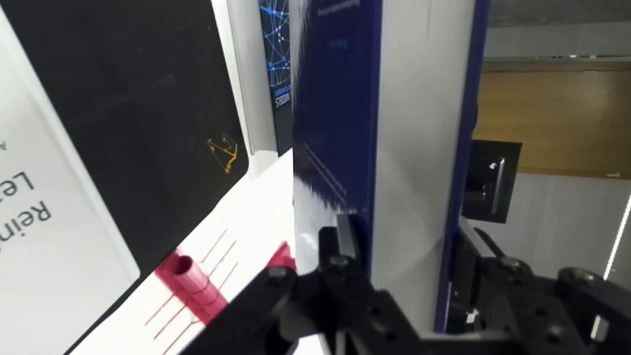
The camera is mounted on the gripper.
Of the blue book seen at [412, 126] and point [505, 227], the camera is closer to the blue book seen at [412, 126].
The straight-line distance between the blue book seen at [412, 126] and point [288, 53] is 47.1cm.
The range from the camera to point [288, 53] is 57.6cm.
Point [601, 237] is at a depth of 414.5cm.
